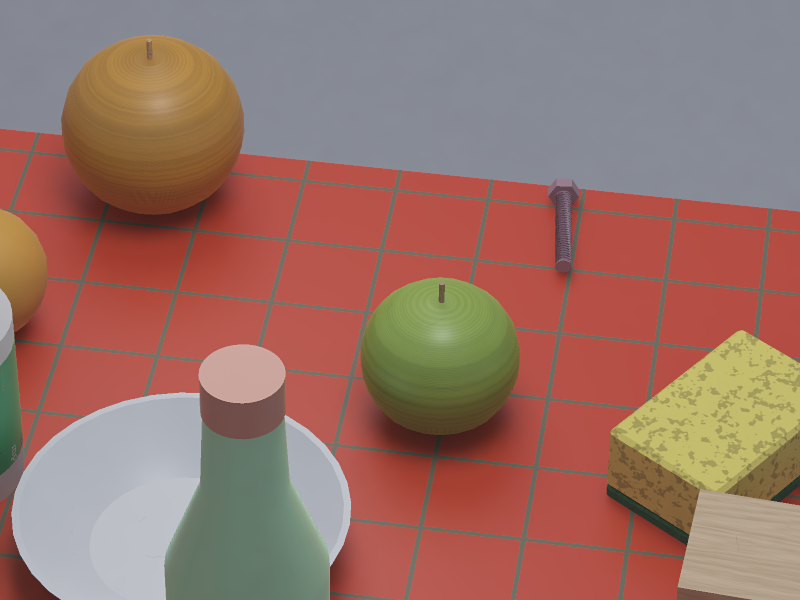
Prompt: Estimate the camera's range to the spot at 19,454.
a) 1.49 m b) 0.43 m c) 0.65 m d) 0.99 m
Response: a

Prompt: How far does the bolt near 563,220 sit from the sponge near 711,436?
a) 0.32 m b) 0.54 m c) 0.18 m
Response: c

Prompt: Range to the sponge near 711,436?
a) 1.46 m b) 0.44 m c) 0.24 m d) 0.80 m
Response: a

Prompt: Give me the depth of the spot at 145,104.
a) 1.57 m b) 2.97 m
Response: a

